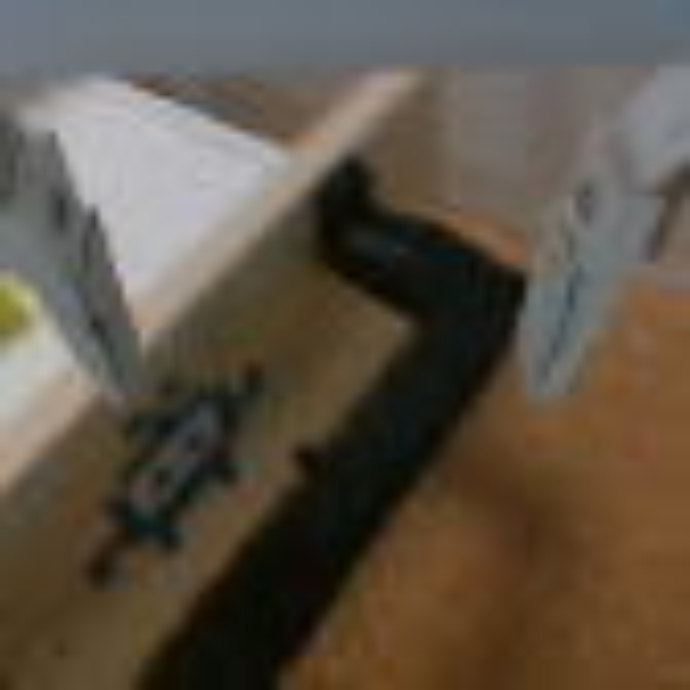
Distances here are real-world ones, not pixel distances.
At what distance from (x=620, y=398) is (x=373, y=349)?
134 millimetres

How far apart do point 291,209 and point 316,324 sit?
0.062 m

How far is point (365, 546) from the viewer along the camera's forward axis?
24.0 centimetres

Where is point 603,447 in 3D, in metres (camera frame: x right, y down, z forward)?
(0.119, 0.048, 0.413)

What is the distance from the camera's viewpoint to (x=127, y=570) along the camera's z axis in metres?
0.296

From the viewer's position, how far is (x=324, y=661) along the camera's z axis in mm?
364

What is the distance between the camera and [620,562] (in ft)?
1.246

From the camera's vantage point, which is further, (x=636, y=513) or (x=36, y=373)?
(x=636, y=513)

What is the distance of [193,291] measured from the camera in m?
0.262

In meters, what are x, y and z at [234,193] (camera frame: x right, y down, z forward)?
(-0.052, -0.067, 0.380)

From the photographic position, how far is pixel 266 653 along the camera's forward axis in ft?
0.719

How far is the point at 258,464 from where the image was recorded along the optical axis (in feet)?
1.112

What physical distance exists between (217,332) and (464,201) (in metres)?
0.260

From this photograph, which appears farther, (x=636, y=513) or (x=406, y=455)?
(x=636, y=513)

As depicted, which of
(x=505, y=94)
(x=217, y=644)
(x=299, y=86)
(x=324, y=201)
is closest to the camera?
(x=217, y=644)

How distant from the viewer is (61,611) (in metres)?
0.275

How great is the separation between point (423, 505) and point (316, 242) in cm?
15.4

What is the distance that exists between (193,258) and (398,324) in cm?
14.0

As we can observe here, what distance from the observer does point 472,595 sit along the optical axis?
376 millimetres

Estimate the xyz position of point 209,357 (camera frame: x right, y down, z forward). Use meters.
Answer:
(-0.047, 0.004, 0.282)

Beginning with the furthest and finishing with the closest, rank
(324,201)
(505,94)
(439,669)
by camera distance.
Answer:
(505,94), (439,669), (324,201)

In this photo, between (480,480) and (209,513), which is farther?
(480,480)

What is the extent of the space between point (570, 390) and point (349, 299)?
0.146 m
